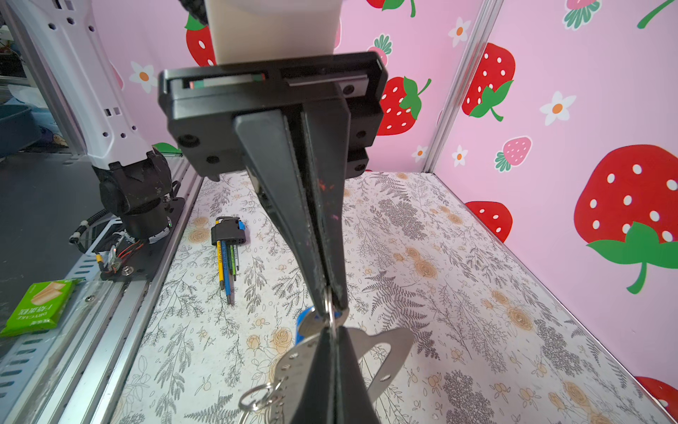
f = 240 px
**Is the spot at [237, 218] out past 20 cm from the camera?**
yep

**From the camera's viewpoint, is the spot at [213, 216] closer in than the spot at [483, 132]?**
yep

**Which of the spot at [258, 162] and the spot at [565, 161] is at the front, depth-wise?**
It looks like the spot at [258, 162] is nearer.

